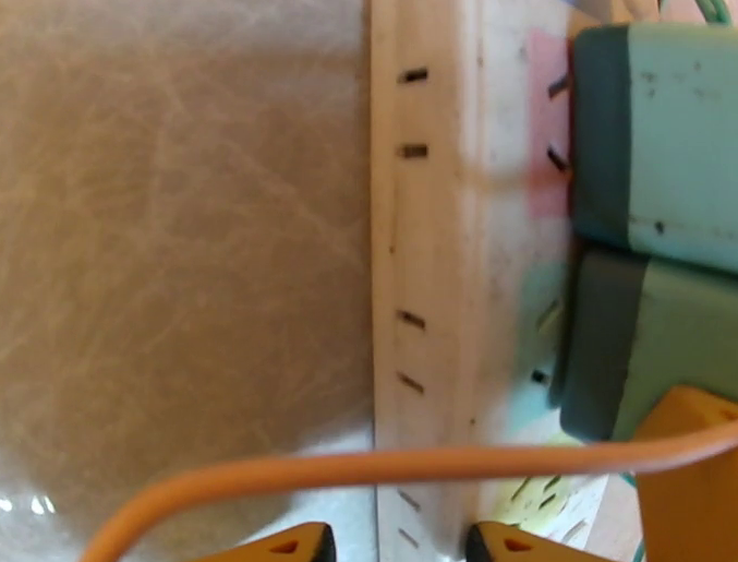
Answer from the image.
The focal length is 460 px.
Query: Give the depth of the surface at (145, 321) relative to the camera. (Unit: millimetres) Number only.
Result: 71
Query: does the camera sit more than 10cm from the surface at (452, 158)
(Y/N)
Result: N
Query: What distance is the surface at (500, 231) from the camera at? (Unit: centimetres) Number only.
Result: 7.1
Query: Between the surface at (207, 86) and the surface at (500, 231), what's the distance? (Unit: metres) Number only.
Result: 0.054
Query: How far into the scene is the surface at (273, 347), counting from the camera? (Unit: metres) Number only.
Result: 0.086
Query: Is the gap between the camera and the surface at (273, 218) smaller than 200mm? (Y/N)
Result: Y
